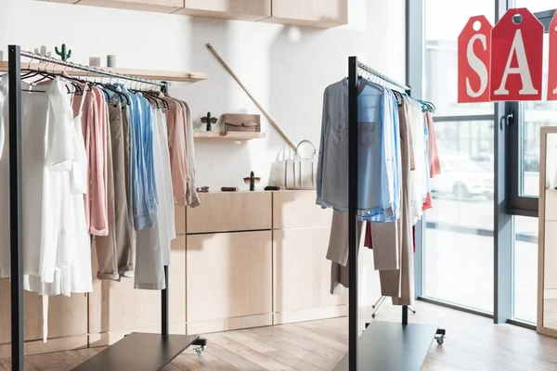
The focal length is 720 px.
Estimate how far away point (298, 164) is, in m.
5.484
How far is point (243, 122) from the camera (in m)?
5.312
